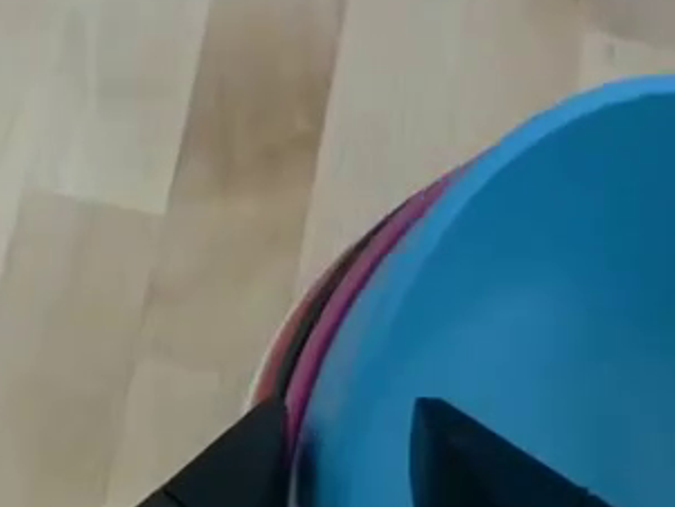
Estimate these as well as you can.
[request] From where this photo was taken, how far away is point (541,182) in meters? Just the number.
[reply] 0.144
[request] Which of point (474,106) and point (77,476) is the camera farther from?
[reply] point (474,106)
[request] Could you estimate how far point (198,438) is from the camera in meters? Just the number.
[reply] 0.231
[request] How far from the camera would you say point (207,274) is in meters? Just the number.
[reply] 0.242
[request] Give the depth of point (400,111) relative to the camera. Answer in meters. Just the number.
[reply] 0.268
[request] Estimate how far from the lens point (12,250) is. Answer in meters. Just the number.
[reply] 0.229
